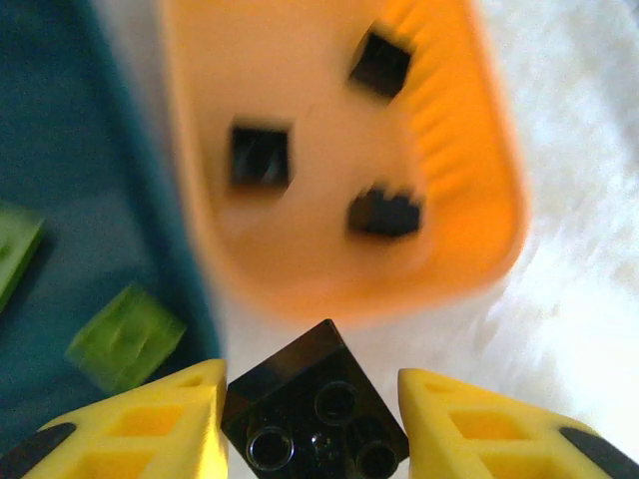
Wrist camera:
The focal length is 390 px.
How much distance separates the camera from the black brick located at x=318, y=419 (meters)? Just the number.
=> 0.084
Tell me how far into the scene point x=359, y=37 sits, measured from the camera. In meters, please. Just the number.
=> 0.257
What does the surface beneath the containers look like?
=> It is a pale, whitish surface with a mottled look.
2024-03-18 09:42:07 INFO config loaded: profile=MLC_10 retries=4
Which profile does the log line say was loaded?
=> MLC_10
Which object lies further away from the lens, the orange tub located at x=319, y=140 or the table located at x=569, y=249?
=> table
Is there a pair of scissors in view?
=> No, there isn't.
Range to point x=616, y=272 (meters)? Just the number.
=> 0.299
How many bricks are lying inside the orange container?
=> There are three bricks inside the orange container.
